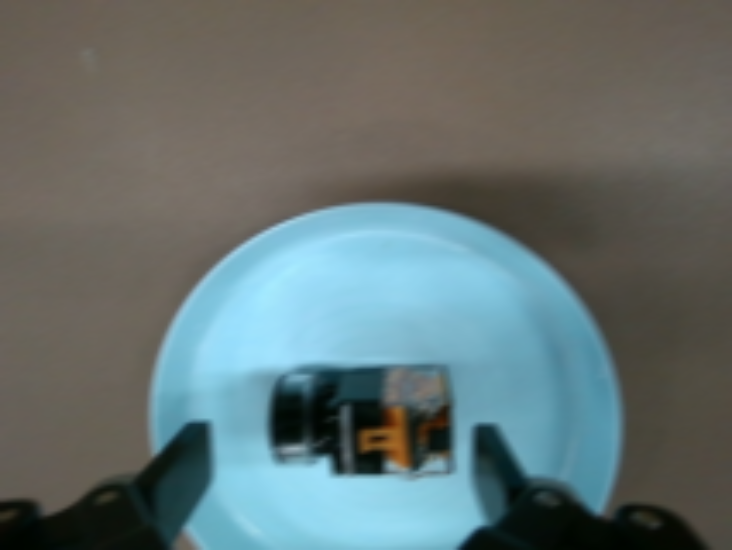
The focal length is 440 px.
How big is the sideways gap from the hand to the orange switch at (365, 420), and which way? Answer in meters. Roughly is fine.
0.01 to the right
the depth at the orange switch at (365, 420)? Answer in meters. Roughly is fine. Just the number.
0.16
